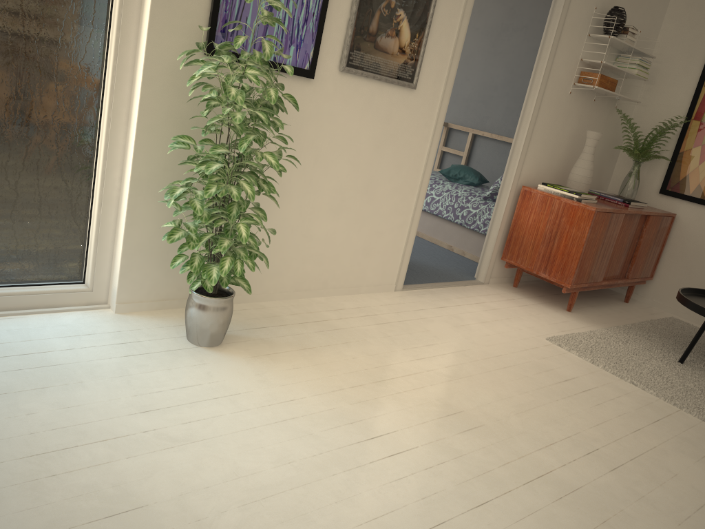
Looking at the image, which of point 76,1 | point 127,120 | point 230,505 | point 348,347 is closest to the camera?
point 230,505

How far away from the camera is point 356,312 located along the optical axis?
3.21m

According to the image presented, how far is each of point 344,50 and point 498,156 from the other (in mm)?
3248

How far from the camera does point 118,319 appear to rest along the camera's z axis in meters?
2.52

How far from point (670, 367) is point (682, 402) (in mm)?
478

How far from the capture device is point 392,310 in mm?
3359

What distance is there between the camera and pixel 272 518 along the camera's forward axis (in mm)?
1600

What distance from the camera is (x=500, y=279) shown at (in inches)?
173

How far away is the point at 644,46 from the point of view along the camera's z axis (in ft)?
15.1

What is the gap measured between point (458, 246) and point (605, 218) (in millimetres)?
1379

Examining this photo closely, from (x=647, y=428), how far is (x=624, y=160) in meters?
2.88

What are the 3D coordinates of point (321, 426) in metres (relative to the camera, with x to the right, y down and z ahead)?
(-0.10, 0.57, 2.08)

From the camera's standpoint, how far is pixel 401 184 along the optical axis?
3424 millimetres

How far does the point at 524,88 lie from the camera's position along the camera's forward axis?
18.2 ft

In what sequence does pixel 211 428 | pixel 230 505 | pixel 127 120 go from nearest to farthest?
pixel 230 505 → pixel 211 428 → pixel 127 120

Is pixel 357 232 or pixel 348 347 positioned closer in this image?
pixel 348 347

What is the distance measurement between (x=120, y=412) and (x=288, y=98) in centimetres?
125

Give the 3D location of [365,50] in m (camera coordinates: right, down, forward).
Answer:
(0.06, -1.00, 2.93)

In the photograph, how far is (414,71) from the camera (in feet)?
10.4

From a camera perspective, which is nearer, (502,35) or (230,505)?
(230,505)

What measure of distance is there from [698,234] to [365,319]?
9.42 feet

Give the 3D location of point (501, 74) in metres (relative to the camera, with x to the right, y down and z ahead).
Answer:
(1.40, -1.74, 5.73)

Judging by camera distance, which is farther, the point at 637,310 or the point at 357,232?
the point at 637,310
